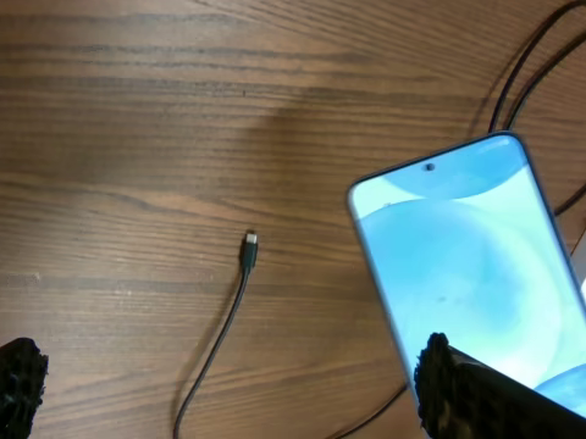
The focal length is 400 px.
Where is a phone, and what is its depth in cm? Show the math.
Pixel: (476, 284)
Edges: (396, 338), (575, 278)
Span in the image = sqrt((575 - 396)**2 + (338 - 278)**2) = 189 px
Real span ~ 7.6 cm
Distance = focal length * real span / span in the image = 400 * 7.6 / 189 = 16.1 cm
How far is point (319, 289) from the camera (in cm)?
36.2
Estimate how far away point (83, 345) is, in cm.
31.1
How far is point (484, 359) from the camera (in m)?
0.17
